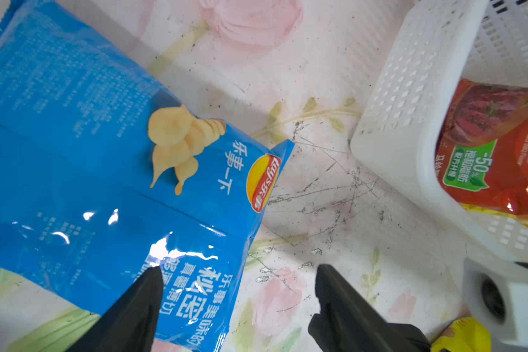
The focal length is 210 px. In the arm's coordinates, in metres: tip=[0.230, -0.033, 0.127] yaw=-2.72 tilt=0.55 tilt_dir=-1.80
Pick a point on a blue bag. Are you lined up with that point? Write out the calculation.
Blue bag: pixel (61, 129)
Spot straight below the gripper: (216, 240)
Gap right in the image: about -0.080 m
Gap up in the image: about 0.063 m
Image right, in the arm's axes = (cos(yaw), sin(yaw)) = (cos(-2.72), sin(-2.72)) = (-0.912, -0.409)
Image up, in the arm's axes = (-sin(yaw), cos(yaw)) = (0.409, -0.912)
Move = gap right * image right + gap up * image up = -0.080 * (-0.912, -0.409) + 0.063 * (0.409, -0.912) = (0.099, -0.025) m
Target = tip + move = (0.230, -0.033) + (0.099, -0.025) = (0.329, -0.058) m
Distance to move = sqrt(0.099^2 + (-0.025)^2) = 0.102 m
Lined up (within 0.02 m)? 0.102 >= 0.02, so no
